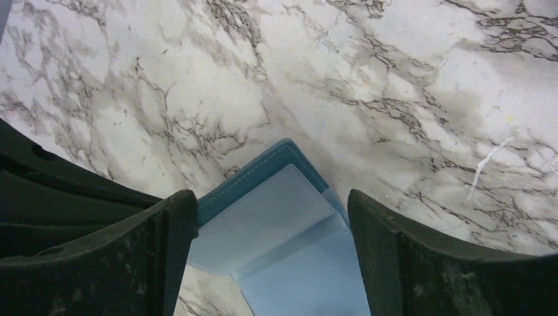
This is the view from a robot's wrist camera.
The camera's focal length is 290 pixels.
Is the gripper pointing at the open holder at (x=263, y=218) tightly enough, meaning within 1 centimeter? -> No
